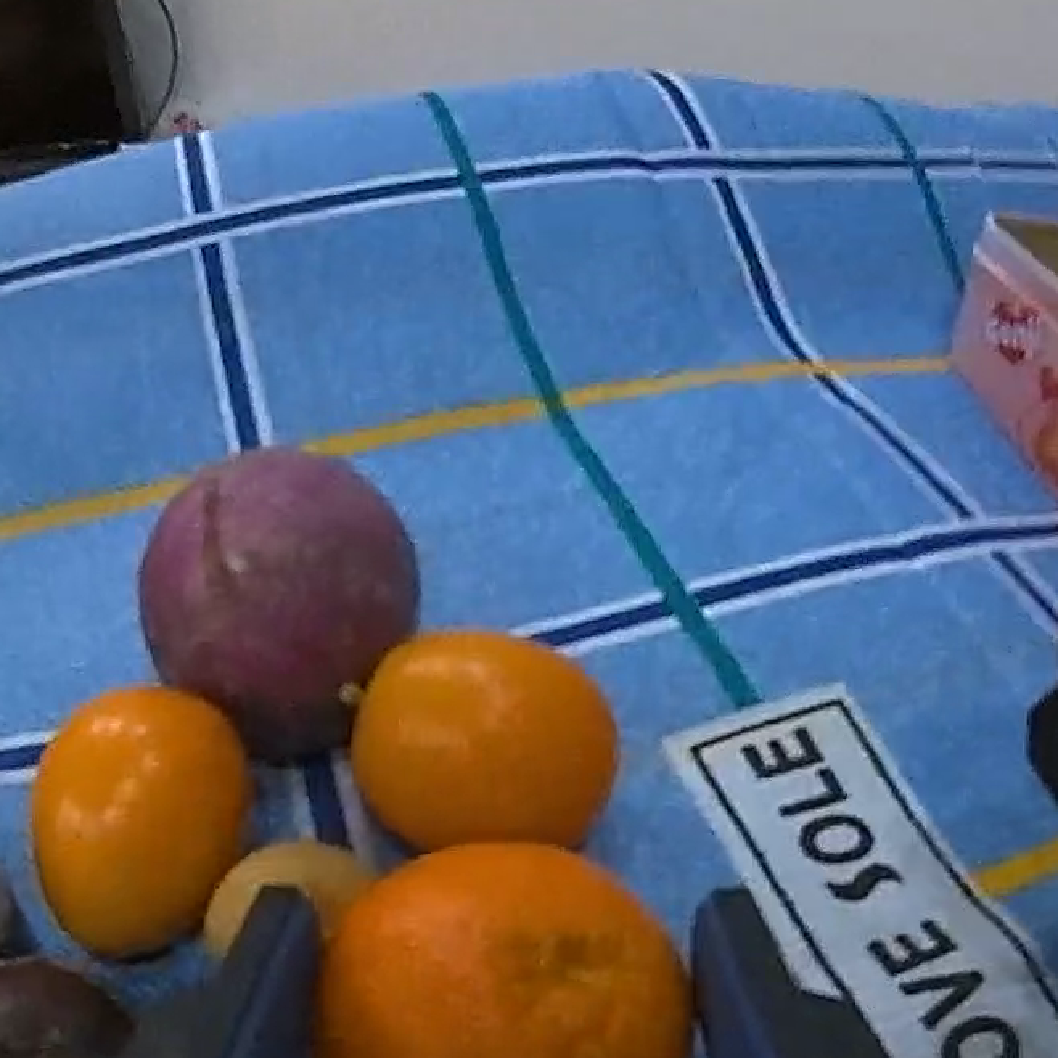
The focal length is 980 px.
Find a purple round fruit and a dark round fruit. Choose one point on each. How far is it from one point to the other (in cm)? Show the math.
Purple round fruit: pixel (278, 590), depth ≈ 14.6 cm
Dark round fruit: pixel (5, 1057), depth ≈ 10.5 cm
Gap in the image plane ≈ 6.7 cm
Depth gap = 14.6 - 10.5 = 4.1 cm
Straight-line distance = √(gap in the image plane² + depth gap²) = √(6.7² + 4.1²) = 7.9 cm
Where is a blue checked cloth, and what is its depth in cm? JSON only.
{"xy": [697, 341], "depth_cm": 26.4}
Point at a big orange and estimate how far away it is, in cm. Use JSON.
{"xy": [504, 1033], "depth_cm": 9.5}
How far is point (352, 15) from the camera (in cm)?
123.6
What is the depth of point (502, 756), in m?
0.141
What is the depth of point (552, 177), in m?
0.268
